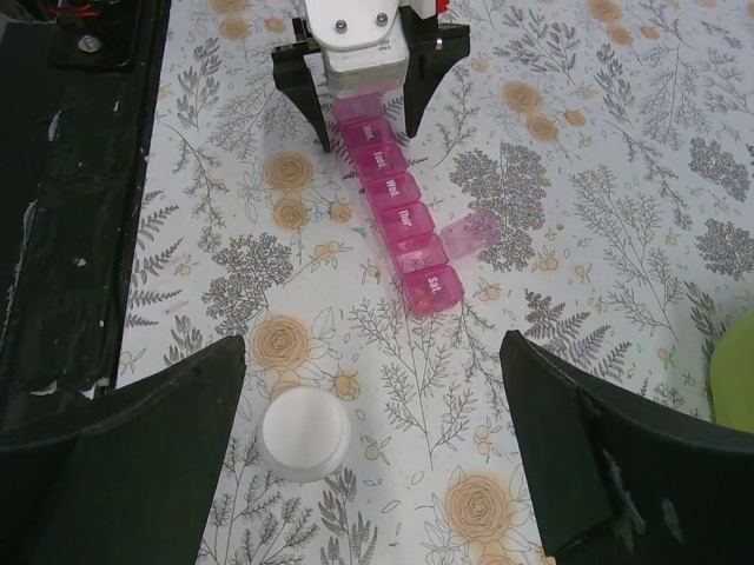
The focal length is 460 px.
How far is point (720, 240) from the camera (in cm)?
40.1
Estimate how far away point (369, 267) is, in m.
0.36
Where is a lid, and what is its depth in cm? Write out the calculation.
Pixel: (467, 236)
Edges: (464, 218), (478, 250)
Size in the image = sqrt((478 - 464)^2 + (250 - 218)^2) = 35 px
True size ≈ 3.0 cm
Distance from the camera = focal length * true size / size in the image = 460 * 3.0 / 35 = 39.4 cm
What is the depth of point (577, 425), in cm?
9.3
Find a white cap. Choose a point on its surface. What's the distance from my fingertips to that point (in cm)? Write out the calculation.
Where the fingertips would meet: pixel (373, 347), depth ≈ 14.9 cm
White cap: pixel (304, 426), depth ≈ 22.3 cm
Forward = object depth - fingertip depth = 22.3 - 14.9 = 7.4 cm
Right of the fingertips ≈ -3.4 cm
Down from the fingertips ≈ 4.8 cm
Total distance = sqrt(forward^2 + right^2 + down^2) = sqrt(7.4^2 + (-3.4)^2 + 4.8^2) = 9.5 cm
